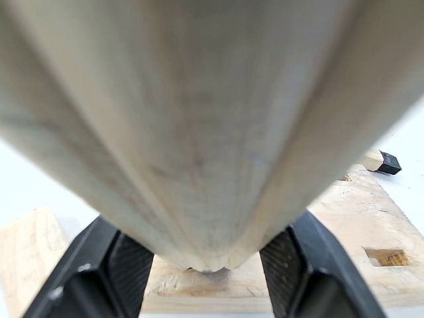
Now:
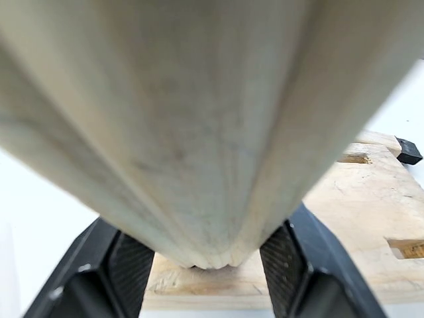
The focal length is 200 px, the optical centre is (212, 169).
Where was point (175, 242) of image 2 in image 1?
moved
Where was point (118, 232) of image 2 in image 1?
on the gripper
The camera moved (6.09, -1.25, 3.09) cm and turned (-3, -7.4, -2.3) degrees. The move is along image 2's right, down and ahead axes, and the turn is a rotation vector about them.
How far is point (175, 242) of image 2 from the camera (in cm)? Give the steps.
In image 1: it moved, so can't triangulate
Estimated depth ≈ 6.7 cm
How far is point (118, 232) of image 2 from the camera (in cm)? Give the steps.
In image 1: it moves with the camera, so can't triangulate
Estimated depth ≈ 6.3 cm
